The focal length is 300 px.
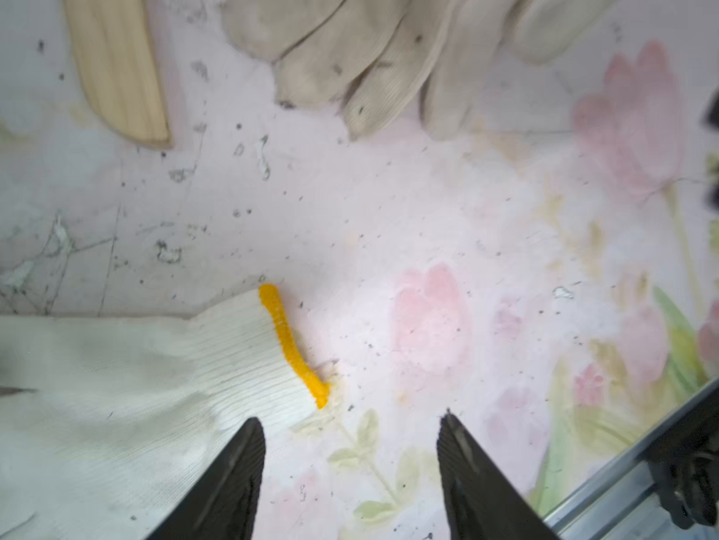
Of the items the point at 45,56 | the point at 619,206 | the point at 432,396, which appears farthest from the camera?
the point at 619,206

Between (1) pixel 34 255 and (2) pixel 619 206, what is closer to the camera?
(1) pixel 34 255

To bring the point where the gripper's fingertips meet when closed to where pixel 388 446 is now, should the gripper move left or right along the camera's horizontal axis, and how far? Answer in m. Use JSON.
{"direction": "right", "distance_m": 0.020}

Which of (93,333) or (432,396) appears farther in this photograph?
(432,396)

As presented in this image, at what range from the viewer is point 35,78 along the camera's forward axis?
5.15 inches

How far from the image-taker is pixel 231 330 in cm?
15.1

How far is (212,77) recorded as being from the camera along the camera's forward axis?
15.0 cm

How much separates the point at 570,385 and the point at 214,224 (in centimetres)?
26.0

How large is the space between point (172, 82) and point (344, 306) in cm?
14.0

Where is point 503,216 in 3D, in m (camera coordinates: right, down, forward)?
(0.094, -0.033, 0.201)

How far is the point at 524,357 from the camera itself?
0.702 feet

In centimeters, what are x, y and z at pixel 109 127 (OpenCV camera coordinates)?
(-12.0, -6.4, 14.0)

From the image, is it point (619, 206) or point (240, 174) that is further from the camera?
point (619, 206)

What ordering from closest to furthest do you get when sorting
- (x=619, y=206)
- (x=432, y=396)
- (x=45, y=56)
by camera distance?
1. (x=45, y=56)
2. (x=432, y=396)
3. (x=619, y=206)

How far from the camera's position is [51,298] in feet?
0.458

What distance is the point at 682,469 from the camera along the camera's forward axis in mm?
243

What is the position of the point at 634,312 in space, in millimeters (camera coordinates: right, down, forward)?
(210, 30, 238)

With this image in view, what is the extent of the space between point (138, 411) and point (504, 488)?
16.5cm

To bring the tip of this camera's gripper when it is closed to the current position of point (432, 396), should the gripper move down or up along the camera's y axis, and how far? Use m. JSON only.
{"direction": "down", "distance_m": 0.027}

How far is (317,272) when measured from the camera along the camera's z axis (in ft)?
0.564

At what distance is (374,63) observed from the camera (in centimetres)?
15.2

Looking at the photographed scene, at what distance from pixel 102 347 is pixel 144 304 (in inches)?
0.96

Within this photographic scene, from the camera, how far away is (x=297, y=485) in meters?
0.178

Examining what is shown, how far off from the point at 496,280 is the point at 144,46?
225 millimetres

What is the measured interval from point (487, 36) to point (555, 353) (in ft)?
0.640

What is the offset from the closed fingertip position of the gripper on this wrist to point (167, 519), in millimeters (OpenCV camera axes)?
(-36, -1, -36)

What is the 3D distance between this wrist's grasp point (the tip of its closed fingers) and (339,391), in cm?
8.7
